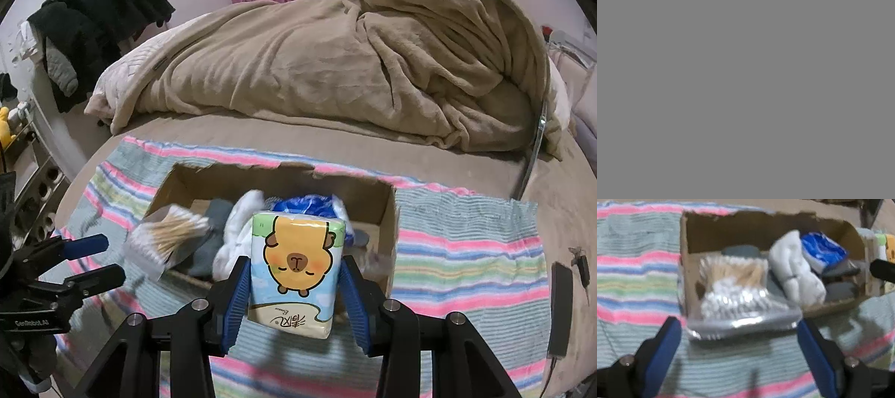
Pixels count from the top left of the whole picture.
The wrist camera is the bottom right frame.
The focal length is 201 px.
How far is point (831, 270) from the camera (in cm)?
22.7
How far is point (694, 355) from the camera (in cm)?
18.3
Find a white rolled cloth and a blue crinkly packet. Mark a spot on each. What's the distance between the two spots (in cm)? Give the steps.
White rolled cloth: pixel (794, 271), depth ~ 20.8 cm
Blue crinkly packet: pixel (823, 252), depth ~ 24.3 cm
Offset in the image plane ~ 5.7 cm
Depth offset = 24.3 - 20.8 = 3.5 cm
Distance = sqrt(offset in the image plane**2 + depth offset**2) = sqrt(5.7**2 + 3.5**2) = 6.7 cm
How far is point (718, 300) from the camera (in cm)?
14.4
